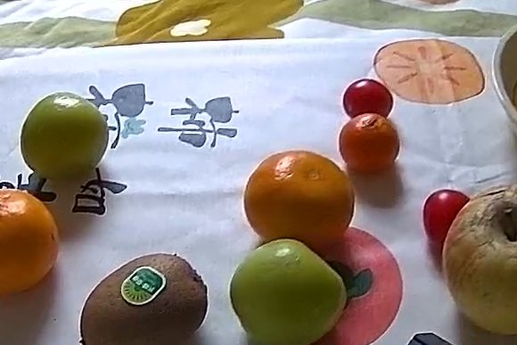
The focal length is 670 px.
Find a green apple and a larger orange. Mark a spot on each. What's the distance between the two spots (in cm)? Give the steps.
Green apple: pixel (286, 295), depth: about 29.2 cm
Larger orange: pixel (296, 194), depth: about 33.3 cm
Gap across the image: about 4.6 cm
Depth gap = 33.3 - 29.2 = 4.1 cm
Straight-line distance = sqrt(gap across the image^2 + depth gap^2) = sqrt(4.6^2 + 4.1^2) = 6.2 cm
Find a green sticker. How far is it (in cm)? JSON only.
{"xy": [143, 287], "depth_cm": 31.0}
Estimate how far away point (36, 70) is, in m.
0.515
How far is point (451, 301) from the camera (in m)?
0.324
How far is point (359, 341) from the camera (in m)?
0.316
